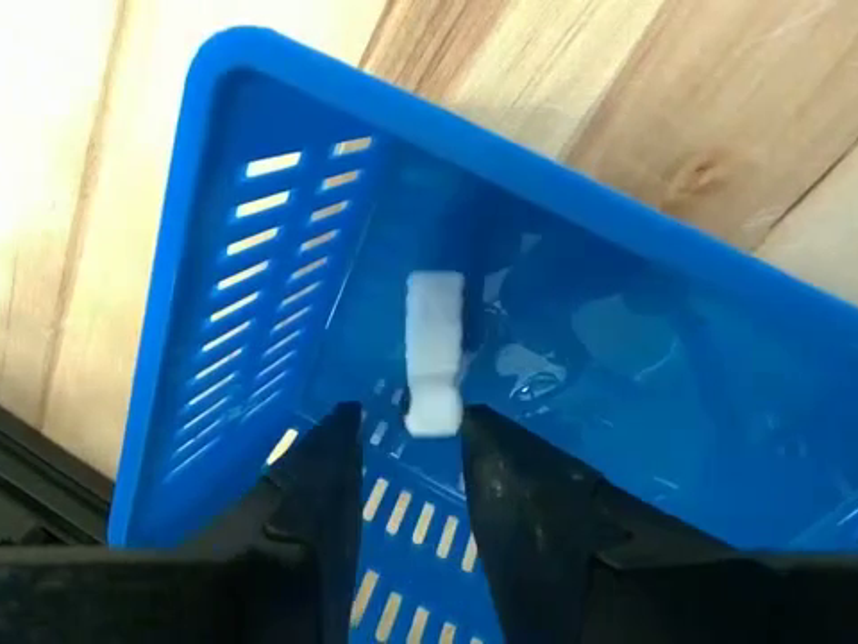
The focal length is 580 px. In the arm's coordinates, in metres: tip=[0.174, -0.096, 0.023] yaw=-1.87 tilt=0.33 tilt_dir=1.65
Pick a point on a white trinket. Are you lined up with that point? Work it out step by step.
White trinket: at (431, 351)
Where the gripper would land: (434, 378)
Gap right in the picture ≈ -0.001 m
Gap up in the picture ≈ 0.005 m
Picture right, in the arm's axes = (cos(yaw), sin(yaw)) = (cos(-1.87), sin(-1.87)) = (-0.295, -0.956)
Picture up, in the arm's axes = (-sin(yaw), cos(yaw)) = (0.956, -0.295)
Move = gap right × picture right + gap up × picture up = -0.001 × (-0.295, -0.956) + 0.005 × (0.956, -0.295) = (0.005, -0.001) m
New position = tip + move = (0.174, -0.096) + (0.005, -0.001) = (0.179, -0.097) m
Length of the move = √(0.005² + (-0.001)²) = 0.005 m
Lined up (within 0.02 m)? 0.005 < 0.02, so yes
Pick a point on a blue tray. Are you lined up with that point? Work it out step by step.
Blue tray: at (267, 233)
Where the gripper would land: (434, 378)
Gap right in the picture ≈ -0.029 m
Gap up in the picture ≈ 0.035 m
Picture right, in the arm's axes = (cos(yaw), sin(yaw)) = (cos(-1.87), sin(-1.87)) = (-0.295, -0.956)
Picture up, in the arm's axes = (-sin(yaw), cos(yaw)) = (0.956, -0.295)
Move = gap right × picture right + gap up × picture up = -0.029 × (-0.295, -0.956) + 0.035 × (0.956, -0.295) = (0.042, 0.017) m
New position = tip + move = (0.174, -0.096) + (0.042, 0.017) = (0.216, -0.079) m
Length of the move = √(0.042² + 0.017²) = 0.045 m
Lined up (within 0.02 m)? 0.045 ≥ 0.02, so no
